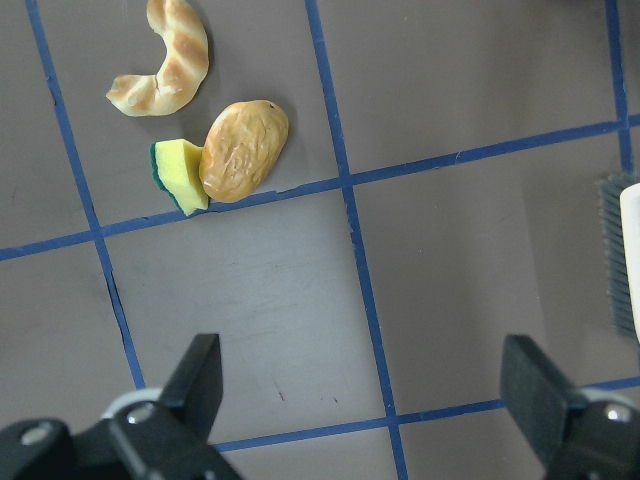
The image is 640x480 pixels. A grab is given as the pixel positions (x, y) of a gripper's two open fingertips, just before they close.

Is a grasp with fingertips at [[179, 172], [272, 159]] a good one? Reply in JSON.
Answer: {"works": false, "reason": "too_narrow"}

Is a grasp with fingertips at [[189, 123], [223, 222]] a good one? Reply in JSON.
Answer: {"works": true}

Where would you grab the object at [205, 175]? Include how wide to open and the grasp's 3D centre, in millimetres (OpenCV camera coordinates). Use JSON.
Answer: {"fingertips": [[205, 123], [250, 210]], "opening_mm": 81, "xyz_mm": [-81, -60, 389]}

